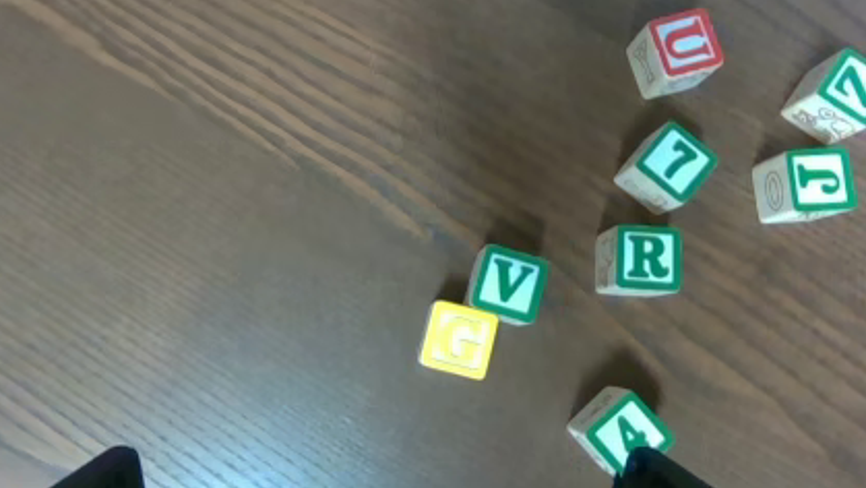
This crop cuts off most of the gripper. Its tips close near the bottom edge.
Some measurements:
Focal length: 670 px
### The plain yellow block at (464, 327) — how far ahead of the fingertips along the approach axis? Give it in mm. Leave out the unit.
187

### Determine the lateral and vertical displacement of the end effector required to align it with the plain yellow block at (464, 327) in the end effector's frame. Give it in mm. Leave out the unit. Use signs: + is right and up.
[41, -93]

